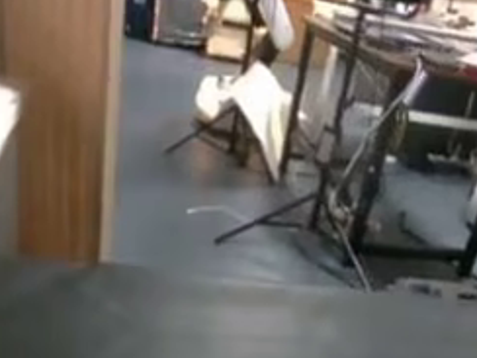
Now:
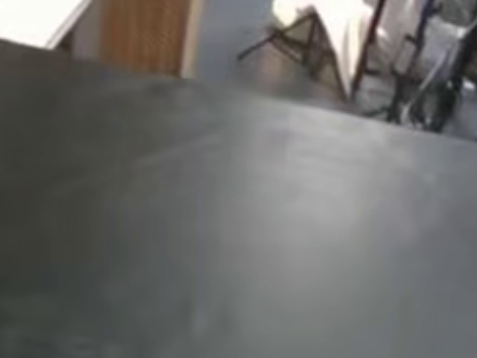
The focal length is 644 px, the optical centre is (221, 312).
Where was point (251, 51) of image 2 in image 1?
[178, 146]
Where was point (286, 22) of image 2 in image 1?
[210, 114]
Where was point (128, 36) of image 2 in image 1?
[47, 173]
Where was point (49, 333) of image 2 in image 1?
out of view
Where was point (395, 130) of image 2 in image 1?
[318, 292]
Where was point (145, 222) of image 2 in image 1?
out of view
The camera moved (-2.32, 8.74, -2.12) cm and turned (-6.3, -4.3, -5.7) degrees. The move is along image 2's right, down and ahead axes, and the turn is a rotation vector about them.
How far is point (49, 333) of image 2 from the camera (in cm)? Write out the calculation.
In image 1: out of view, so can't triangulate
Depth ≈ 26.2 cm
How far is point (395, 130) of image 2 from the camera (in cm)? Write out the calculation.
In image 1: (318, 292)
Lens distortion: small
Without the rotation = (318, 292) rotated by (6.3, 4.3, 5.7) degrees = (374, 232)
Shift in y = 232 − 130 = 102 px
Pixels from centre = 232 − 312 = -80 px
Depth = (focal length × move down − pixels from centre × move ahead) / shift = (644 × 8.74 − (-80) × (-2.12)) / 102 = (5628.56 − 169.6) / 102 = 5458.96 / 102 = 53.5 cm
